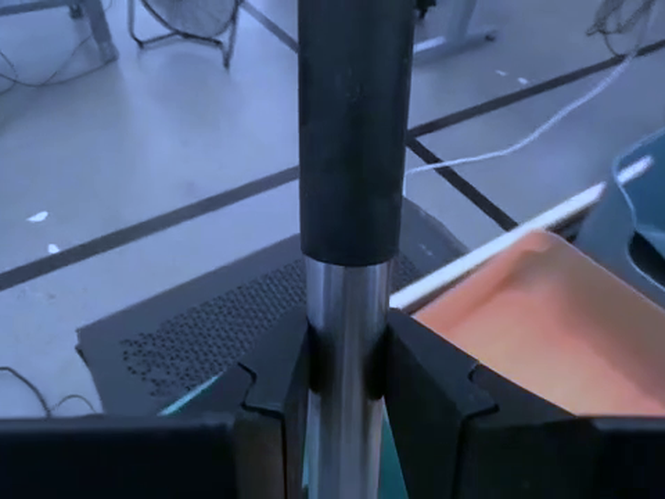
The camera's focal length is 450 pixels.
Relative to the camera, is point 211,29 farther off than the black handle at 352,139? Yes
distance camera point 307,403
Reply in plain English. Maybe 9.0 cm.
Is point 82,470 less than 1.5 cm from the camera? No
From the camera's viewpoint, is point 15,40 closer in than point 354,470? No
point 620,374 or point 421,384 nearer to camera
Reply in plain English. Going with point 421,384.
